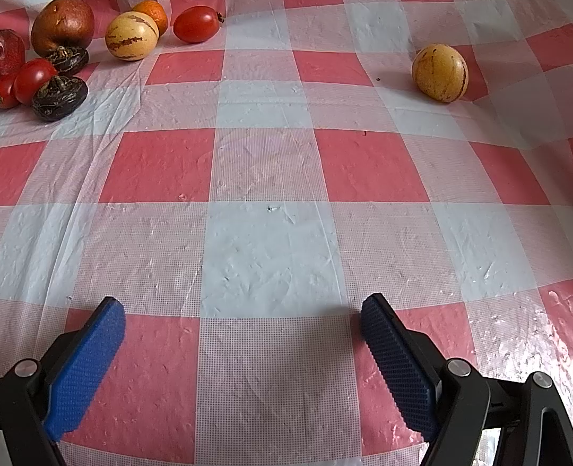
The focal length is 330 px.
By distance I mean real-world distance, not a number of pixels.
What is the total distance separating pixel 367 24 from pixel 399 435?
0.990ft

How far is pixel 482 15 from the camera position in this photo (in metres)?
0.208

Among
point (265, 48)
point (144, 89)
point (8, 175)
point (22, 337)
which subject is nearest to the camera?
point (22, 337)

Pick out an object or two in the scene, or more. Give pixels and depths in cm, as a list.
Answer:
- worktop (264,245): 13.3 cm

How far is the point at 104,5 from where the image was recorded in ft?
0.761

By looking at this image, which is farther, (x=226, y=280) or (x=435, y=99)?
(x=435, y=99)

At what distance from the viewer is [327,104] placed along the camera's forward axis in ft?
0.643

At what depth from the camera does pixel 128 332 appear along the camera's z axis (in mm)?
106

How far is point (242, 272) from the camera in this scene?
4.92 inches

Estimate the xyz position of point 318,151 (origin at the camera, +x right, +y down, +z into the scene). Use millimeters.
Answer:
(17, -43, 169)

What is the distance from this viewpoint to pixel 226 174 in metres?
0.154

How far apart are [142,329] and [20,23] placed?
1.192ft

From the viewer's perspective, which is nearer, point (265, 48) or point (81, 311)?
point (81, 311)

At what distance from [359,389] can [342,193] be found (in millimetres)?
88

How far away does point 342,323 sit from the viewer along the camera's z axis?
11.6 cm

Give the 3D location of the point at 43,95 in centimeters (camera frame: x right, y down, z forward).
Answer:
(-16.2, -9.2, 16.1)

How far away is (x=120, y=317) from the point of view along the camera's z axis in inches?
3.97

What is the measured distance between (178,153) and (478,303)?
163 millimetres
